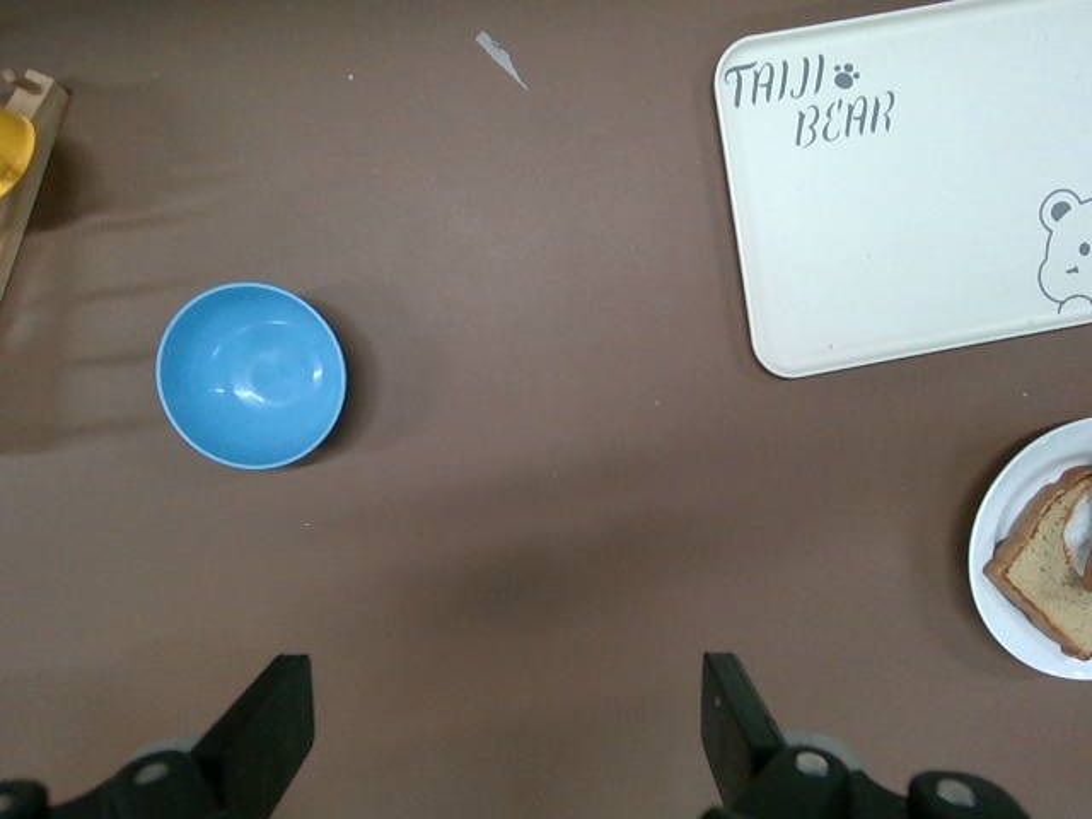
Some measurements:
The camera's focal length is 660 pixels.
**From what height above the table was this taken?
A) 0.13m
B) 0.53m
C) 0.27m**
B

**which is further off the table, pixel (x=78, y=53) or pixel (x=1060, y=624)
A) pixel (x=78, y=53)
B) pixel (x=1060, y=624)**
B

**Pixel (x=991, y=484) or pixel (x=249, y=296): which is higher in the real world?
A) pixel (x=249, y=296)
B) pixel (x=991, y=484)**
A

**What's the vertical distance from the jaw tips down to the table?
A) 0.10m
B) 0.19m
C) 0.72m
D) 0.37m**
D

